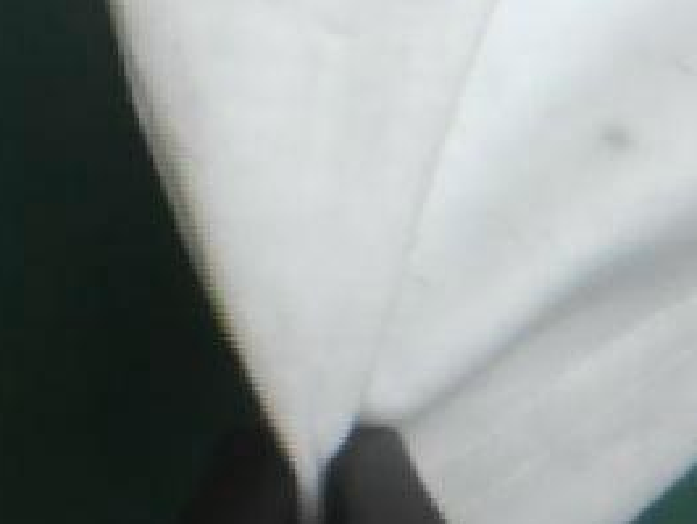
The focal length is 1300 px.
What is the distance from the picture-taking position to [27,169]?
17.6cm

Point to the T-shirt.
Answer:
(582, 61)

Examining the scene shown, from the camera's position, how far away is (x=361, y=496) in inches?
3.99

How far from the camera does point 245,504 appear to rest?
0.10m

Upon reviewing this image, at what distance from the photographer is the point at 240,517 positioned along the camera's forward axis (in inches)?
3.86
